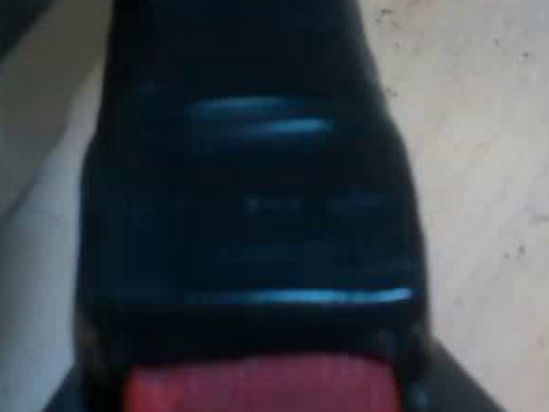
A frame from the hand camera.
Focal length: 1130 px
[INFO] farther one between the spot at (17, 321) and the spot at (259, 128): spot at (17, 321)
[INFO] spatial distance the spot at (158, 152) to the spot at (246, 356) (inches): 0.7
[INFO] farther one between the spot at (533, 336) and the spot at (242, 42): spot at (533, 336)
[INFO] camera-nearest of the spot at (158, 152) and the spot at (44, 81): spot at (158, 152)
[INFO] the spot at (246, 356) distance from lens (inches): 3.3
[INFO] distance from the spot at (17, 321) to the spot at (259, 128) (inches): 6.4
